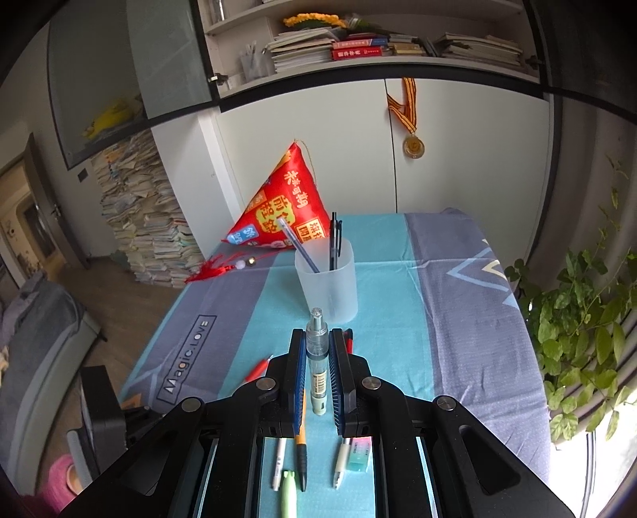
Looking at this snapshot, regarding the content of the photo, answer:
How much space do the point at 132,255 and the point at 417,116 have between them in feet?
5.644

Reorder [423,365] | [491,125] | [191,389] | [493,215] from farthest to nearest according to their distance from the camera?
[493,215] → [491,125] → [191,389] → [423,365]

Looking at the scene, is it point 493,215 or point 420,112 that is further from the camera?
point 493,215

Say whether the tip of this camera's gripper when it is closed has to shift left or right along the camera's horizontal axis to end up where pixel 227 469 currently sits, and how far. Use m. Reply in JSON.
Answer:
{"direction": "left", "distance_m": 0.022}

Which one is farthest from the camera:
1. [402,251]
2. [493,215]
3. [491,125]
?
[493,215]

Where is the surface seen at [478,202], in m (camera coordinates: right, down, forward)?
(0.503, -0.217, 0.621)

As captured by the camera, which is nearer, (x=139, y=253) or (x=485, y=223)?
(x=485, y=223)

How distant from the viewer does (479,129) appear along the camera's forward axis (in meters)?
0.479

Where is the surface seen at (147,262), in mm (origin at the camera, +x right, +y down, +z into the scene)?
(-1075, -63, 1301)

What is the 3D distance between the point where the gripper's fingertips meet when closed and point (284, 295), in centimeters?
25.8

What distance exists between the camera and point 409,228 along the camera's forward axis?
0.460 metres

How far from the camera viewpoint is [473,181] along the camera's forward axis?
584 mm

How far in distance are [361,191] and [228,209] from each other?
0.445m

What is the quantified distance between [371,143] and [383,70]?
223 mm

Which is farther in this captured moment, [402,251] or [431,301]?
[402,251]

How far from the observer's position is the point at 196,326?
36.0cm

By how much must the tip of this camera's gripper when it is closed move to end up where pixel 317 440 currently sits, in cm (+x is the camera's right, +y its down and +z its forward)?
(0.0, 13.4, 7.8)

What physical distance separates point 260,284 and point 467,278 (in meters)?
0.339

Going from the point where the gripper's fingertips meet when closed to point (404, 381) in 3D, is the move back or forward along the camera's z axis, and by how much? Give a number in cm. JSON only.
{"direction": "forward", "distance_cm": 11.1}

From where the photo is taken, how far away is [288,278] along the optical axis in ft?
1.344

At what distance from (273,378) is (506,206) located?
843 millimetres

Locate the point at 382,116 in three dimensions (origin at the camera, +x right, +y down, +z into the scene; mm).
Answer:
(175, -415, 543)

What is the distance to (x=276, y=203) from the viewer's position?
1.310ft

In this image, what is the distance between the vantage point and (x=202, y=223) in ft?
2.799

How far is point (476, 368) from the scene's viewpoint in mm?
225

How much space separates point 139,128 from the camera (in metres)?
0.382

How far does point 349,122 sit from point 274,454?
71.6cm
